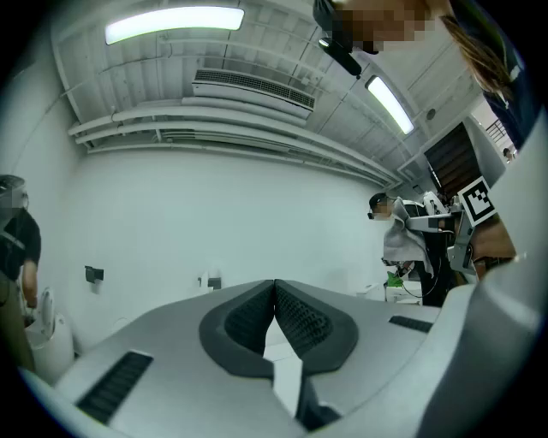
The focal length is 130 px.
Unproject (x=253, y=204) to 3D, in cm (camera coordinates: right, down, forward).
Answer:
(-26.3, -16.6, 149.9)

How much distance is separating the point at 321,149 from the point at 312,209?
981 millimetres

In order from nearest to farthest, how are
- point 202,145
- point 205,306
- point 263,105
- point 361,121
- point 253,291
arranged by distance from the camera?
point 205,306 → point 253,291 → point 263,105 → point 202,145 → point 361,121

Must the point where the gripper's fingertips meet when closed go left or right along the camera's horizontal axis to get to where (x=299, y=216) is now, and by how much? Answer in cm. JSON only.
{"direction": "right", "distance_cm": 30.0}

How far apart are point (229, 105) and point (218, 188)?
0.971 metres

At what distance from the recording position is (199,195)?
1.316 metres

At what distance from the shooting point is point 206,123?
1.221 m

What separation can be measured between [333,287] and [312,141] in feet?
6.837

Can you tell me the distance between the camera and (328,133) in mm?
2034

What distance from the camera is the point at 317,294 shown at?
79mm

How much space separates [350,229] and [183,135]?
2.802 meters

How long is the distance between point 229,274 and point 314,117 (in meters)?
2.468

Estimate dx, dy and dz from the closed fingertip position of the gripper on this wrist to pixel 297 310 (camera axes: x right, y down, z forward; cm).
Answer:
(0.7, 0.9, -3.4)

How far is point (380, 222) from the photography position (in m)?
2.361

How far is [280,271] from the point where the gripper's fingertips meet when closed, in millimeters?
1280

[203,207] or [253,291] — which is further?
[203,207]

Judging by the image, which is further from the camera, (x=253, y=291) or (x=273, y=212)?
(x=273, y=212)

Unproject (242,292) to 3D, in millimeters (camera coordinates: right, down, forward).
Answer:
(-23, 53, 84)

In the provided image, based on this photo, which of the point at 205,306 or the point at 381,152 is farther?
the point at 381,152

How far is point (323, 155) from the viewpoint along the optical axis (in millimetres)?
2082

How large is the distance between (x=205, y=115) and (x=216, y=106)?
15.9 cm

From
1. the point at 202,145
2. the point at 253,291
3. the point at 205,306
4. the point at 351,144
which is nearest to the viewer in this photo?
the point at 205,306

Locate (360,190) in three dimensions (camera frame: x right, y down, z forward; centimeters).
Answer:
(190.7, -62.2, 254.9)

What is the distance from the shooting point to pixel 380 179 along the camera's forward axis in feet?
9.730

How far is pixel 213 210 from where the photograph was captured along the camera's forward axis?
51.46 inches

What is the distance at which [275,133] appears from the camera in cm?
154.2

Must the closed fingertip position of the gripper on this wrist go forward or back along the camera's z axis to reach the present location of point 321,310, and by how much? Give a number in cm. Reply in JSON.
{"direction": "back", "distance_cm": 5.0}
